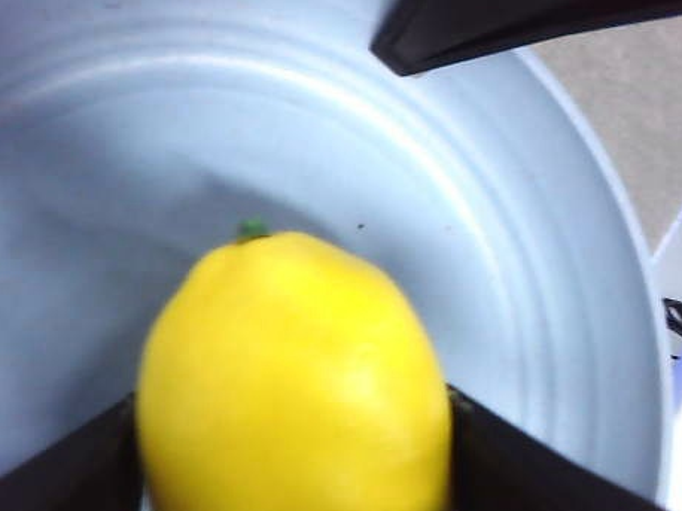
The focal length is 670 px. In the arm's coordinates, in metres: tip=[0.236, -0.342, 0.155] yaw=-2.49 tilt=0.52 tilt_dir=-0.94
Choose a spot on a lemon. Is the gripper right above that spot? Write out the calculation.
Lemon: pixel (292, 428)
Spot straight below the gripper: (295, 408)
Offset right in the image ≈ 0.000 m
Offset up in the image ≈ -0.002 m
Image right, in the arm's axes = (cos(yaw), sin(yaw)) = (cos(-2.49), sin(-2.49)) = (-0.795, -0.606)
Image up, in the arm's axes = (-sin(yaw), cos(yaw)) = (0.606, -0.795)
Move = offset right * image right + offset up * image up = 0.000 * (-0.795, -0.606) + (-0.002) * (0.606, -0.795) = (-0.001, 0.002) m
Target = tip + move = (0.236, -0.342) + (-0.001, 0.002) = (0.235, -0.340) m
Length of the move = sqrt((-0.001)^2 + 0.002^2) = 0.002 m
Lined up (within 0.02 m)? 0.002 < 0.02, so yes
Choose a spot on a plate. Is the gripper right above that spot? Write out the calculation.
Plate: pixel (18, 212)
Spot straight below the gripper: (295, 408)
Offset right in the image ≈ -0.066 m
Offset up in the image ≈ 0.045 m
Image right, in the arm's axes = (cos(yaw), sin(yaw)) = (cos(-2.49), sin(-2.49)) = (-0.795, -0.606)
Image up, in the arm's axes = (-sin(yaw), cos(yaw)) = (0.606, -0.795)
Move = offset right * image right + offset up * image up = -0.066 * (-0.795, -0.606) + 0.045 * (0.606, -0.795) = (0.080, 0.004) m
Target = tip + move = (0.236, -0.342) + (0.080, 0.004) = (0.316, -0.338) m
Length of the move = sqrt(0.080^2 + 0.004^2) = 0.080 m
Lined up (within 0.02 m)? 0.080 >= 0.02, so no
